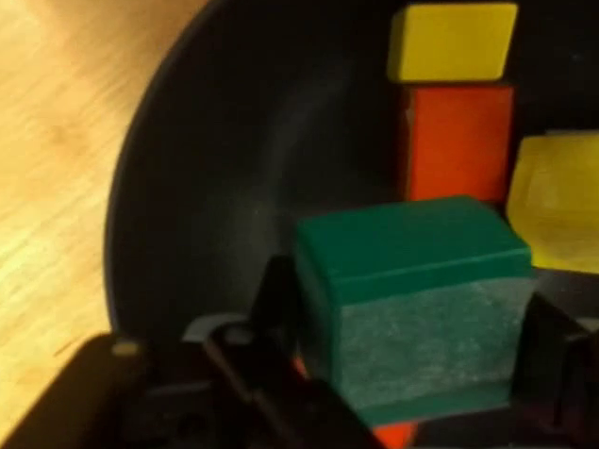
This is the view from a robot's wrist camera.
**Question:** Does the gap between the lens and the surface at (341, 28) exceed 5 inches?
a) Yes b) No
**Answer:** a

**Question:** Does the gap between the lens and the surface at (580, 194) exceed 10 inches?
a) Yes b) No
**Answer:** b

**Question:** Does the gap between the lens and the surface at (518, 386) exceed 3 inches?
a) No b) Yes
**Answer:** b

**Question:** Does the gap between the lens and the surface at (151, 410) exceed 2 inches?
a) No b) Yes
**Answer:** b

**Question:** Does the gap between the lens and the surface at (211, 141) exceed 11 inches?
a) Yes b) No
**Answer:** b

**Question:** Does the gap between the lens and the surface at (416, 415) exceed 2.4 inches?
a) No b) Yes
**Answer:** b

